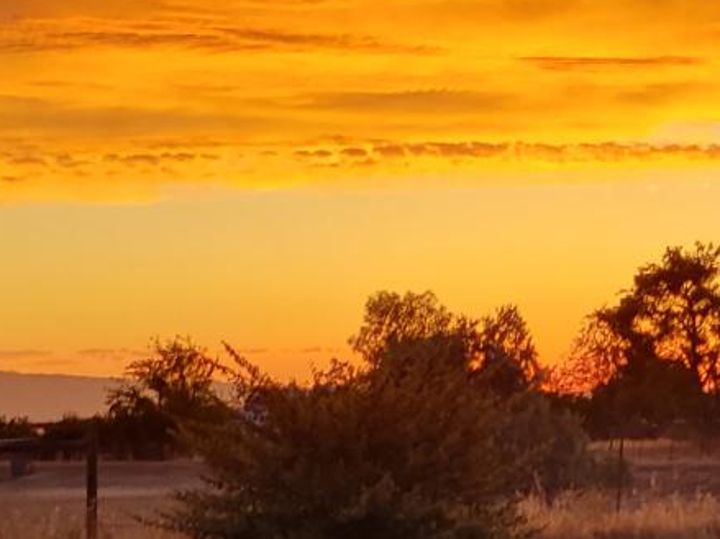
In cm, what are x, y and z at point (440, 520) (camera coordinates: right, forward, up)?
(76, 2618, -234)

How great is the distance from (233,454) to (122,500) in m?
32.0

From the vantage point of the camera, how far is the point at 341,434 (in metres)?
26.2

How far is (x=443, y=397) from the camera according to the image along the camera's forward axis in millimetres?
26862

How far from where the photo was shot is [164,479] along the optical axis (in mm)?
74647

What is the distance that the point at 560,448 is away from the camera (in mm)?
51809

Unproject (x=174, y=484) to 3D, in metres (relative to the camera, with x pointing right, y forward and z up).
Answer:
(-4.53, 69.70, -5.30)

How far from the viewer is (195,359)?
47.8 metres

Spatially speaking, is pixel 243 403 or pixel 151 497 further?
pixel 151 497

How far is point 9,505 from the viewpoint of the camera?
59.0m

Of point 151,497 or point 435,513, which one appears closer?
point 435,513

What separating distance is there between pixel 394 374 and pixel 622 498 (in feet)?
59.9

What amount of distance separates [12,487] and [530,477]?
32.3 meters

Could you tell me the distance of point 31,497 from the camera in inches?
2602

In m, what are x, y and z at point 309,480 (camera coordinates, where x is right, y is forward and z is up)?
(-0.46, 25.97, -1.95)

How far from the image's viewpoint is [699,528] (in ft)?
110

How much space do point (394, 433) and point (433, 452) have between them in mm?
449

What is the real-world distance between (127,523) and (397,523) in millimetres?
13456

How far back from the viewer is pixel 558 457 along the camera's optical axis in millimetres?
51470

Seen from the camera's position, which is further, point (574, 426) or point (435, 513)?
point (574, 426)

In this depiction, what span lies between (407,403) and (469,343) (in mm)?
50416
